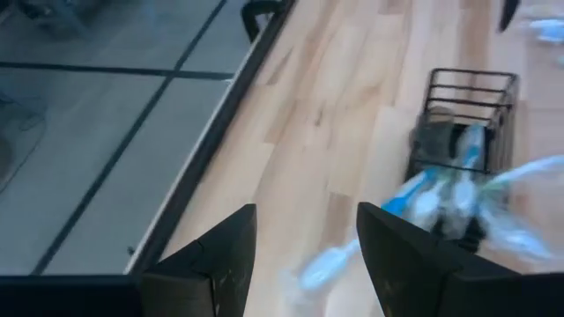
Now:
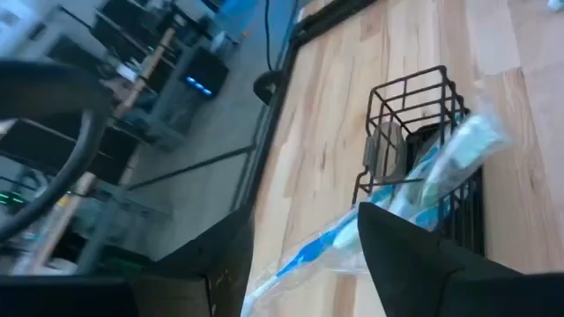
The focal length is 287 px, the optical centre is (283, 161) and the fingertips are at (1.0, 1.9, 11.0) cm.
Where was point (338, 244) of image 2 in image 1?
[423, 213]
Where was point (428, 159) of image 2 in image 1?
[476, 155]
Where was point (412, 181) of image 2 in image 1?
[474, 171]
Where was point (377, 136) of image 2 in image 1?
[425, 117]
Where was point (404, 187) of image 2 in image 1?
[466, 174]
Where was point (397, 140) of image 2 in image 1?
[447, 127]
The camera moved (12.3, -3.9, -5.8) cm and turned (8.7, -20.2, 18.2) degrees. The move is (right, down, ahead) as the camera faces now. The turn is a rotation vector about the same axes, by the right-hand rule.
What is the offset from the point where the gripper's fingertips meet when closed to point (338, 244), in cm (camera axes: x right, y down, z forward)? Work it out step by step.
Match in image 1: (423, 213)
Lens distortion: small
With the camera's turn undone = (423, 213) rotated by (-8.7, 20.2, -18.2) degrees = (612, 200)
Disparity in x = 612 - 338 = 274 px
Pixels from centre = 612 - 283 = 329 px
Depth = (focal length × move right - pixels from centre × move ahead) / disparity = (287 × 12.3 - 329 × (-5.8)) / 274 = (3530.1 - (-1908.2)) / 274 = 5438.3 / 274 = 19.8 cm
Right of the camera = (x - centre x) × depth / focal length = (338 - 283) × 19.8 / 287 = 3.8 cm
Down from the camera = (y - centre y) × depth / focal length = (244 - 161) × 19.8 / 287 = 5.7 cm
Offset = (right, down, depth) - fingertips = (3.8, 5.7, 19.8) - (1.0, 1.9, 11.0) = (2.8, 3.8, 8.8) cm
If I closed now, would that point be between the fingertips? no
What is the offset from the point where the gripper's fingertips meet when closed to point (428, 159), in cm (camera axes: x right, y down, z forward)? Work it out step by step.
Match in image 1: (476, 155)
Lens distortion: small
With the camera's turn undone = (476, 155) rotated by (-8.7, 20.2, -18.2) degrees = (663, 101)
Disparity in x = 663 - 428 = 235 px
Pixels from centre = 663 - 283 = 380 px
Depth = (focal length × move right - pixels from centre × move ahead) / disparity = (287 × 12.3 - 380 × (-5.8)) / 235 = (3530.1 - (-2204)) / 235 = 5734.1 / 235 = 24.4 cm
Right of the camera ≈ 12.5 cm
Down from the camera ≈ -0.1 cm
Offset = (right, down, depth) - fingertips = (12.5, -0.1, 24.4) - (1.0, 1.9, 11.0) = (11.5, -2.0, 13.4) cm
If I closed now, would that point be between the fingertips? no
